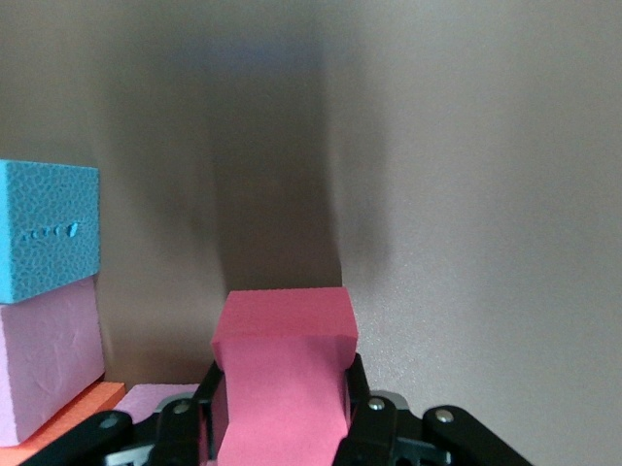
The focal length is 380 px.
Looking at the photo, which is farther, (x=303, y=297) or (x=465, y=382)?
(x=465, y=382)

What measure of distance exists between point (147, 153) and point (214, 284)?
0.262 feet

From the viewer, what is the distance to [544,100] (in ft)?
0.635

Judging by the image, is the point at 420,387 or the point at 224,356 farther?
the point at 420,387

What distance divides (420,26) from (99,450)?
0.717 feet

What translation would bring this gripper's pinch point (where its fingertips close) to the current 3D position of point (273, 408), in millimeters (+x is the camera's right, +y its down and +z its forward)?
(-4, 8, -19)

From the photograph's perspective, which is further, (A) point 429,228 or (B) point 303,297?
(A) point 429,228

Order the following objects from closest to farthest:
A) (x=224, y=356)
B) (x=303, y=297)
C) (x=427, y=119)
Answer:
1. (x=224, y=356)
2. (x=303, y=297)
3. (x=427, y=119)

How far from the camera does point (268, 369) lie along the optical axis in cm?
14.2

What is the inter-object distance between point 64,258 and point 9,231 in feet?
0.114

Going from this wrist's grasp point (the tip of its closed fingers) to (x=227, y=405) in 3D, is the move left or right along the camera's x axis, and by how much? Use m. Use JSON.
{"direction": "left", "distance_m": 0.022}

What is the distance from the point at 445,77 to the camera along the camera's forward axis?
0.636ft

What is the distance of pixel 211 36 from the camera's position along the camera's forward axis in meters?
0.195

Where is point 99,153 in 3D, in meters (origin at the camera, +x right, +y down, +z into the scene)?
(-0.116, -0.044, 0.203)

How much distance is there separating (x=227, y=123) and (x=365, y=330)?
0.444 ft

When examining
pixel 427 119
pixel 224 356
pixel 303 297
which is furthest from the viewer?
pixel 427 119

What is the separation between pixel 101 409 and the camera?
0.628 ft

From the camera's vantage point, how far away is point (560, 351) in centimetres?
20.9

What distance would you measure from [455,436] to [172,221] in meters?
0.168

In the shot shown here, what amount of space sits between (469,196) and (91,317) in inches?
8.53

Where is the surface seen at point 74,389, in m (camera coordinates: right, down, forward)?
(-0.121, 0.079, 0.188)

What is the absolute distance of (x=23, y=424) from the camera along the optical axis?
159 mm

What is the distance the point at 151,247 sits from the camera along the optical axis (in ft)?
0.681

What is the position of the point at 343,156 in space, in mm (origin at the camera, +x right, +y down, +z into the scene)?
(16, -41, 199)

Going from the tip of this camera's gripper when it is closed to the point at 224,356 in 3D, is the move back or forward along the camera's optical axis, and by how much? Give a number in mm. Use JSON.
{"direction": "back", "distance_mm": 23}

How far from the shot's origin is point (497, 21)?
0.190m

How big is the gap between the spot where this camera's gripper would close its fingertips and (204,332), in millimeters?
69
